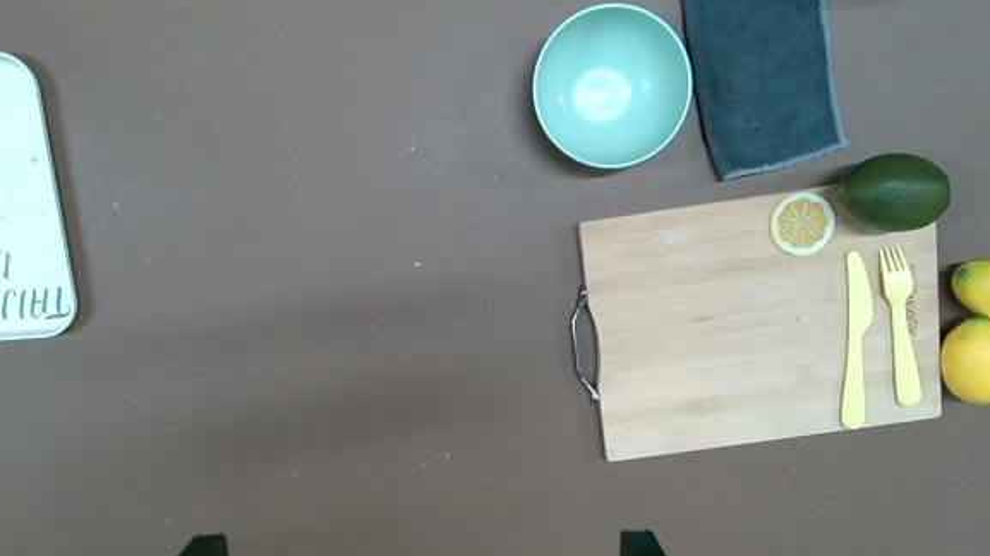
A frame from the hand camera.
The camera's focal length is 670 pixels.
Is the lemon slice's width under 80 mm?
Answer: Yes.
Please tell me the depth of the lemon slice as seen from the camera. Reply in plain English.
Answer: I'd estimate 611 mm.
